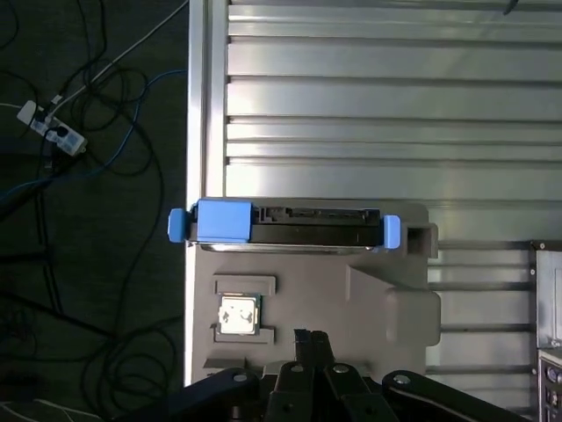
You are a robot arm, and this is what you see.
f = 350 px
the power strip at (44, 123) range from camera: 108.1 cm
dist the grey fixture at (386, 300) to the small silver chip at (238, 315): 15.6 cm
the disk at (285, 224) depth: 17.6 cm
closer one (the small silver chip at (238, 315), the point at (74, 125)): the small silver chip at (238, 315)
